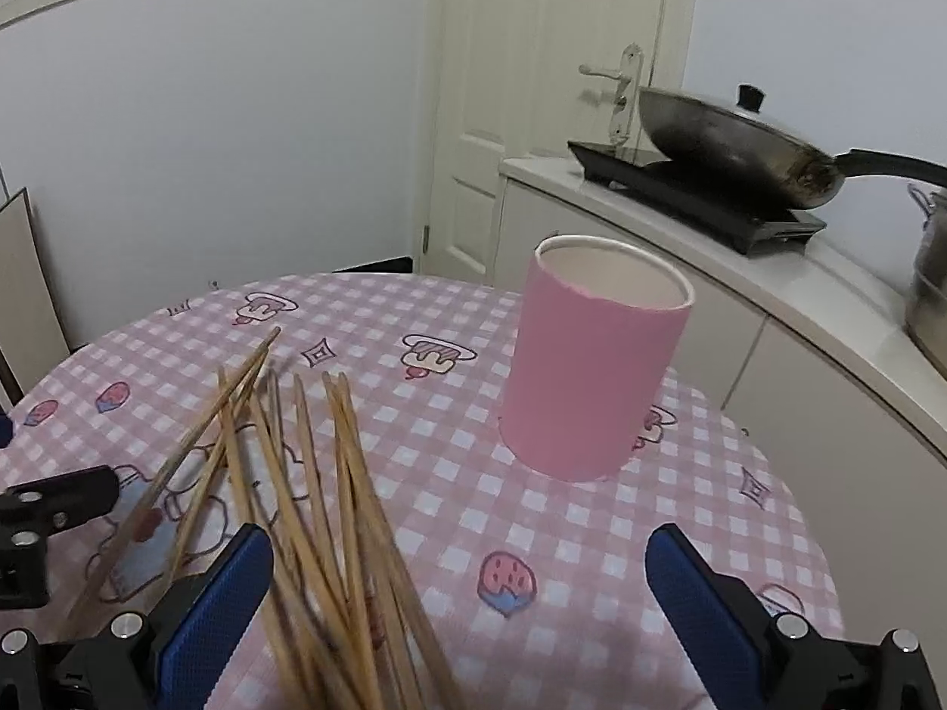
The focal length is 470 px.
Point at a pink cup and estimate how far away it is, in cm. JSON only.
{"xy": [603, 316], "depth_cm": 18.2}
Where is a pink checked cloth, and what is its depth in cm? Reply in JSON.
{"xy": [587, 699], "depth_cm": 15.4}
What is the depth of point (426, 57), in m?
1.32
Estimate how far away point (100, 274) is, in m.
1.16
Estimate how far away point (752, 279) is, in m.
0.35
